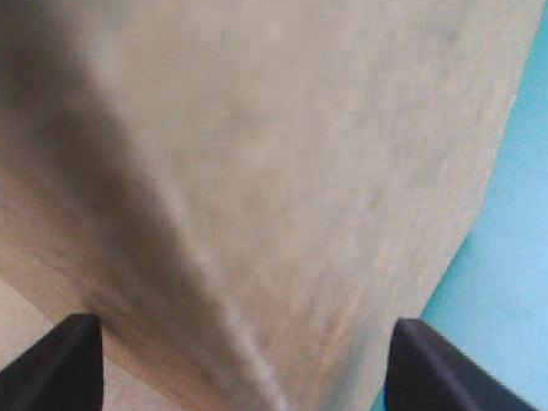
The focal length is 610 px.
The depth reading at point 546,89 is 227 mm.
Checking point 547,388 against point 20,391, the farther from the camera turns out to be point 547,388.
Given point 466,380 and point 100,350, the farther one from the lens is point 100,350.
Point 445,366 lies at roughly 100 mm from the camera.
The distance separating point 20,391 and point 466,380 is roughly 66 mm.
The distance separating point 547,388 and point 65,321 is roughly 149 mm.
